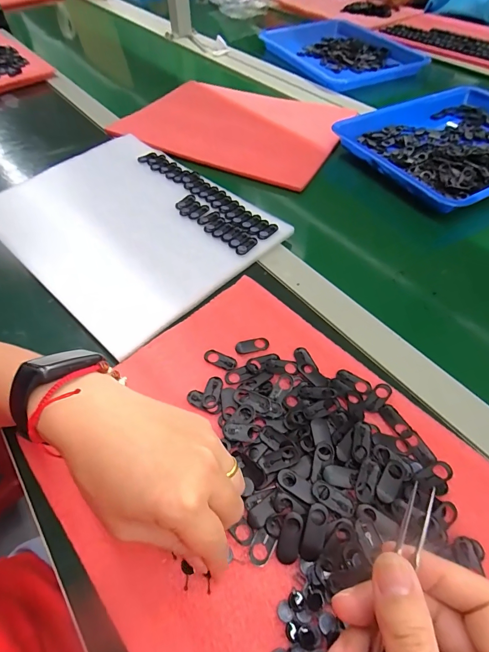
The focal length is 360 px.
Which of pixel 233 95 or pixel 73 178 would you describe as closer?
pixel 73 178

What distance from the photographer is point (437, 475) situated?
0.858 ft

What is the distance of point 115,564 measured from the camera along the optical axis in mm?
235

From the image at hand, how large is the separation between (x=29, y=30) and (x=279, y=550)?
6.715 feet

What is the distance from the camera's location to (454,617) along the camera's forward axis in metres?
0.156

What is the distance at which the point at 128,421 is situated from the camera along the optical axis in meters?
0.197

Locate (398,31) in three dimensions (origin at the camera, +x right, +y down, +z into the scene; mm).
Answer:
(388, -743, 919)

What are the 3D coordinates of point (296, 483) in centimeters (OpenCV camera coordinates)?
(3.7, 11.3, 25.5)

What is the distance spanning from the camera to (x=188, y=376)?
31.8 cm

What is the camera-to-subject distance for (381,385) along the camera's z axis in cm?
31.1

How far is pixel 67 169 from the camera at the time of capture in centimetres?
52.3

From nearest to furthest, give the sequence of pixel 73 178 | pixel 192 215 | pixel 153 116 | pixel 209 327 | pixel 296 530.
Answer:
1. pixel 296 530
2. pixel 209 327
3. pixel 192 215
4. pixel 73 178
5. pixel 153 116

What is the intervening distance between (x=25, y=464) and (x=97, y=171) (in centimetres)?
41.9

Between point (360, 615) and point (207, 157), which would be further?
point (207, 157)

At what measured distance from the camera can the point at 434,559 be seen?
0.159 m

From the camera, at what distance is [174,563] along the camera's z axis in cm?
23.6

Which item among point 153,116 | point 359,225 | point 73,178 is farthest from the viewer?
point 359,225

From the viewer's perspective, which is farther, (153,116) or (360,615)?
(153,116)

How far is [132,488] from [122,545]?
103 mm

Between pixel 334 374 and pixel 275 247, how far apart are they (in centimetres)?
18.1

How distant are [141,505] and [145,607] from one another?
10.1 cm

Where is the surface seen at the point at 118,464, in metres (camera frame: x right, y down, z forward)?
(-0.065, 0.071, 0.180)

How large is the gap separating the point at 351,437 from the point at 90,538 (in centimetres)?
20.4
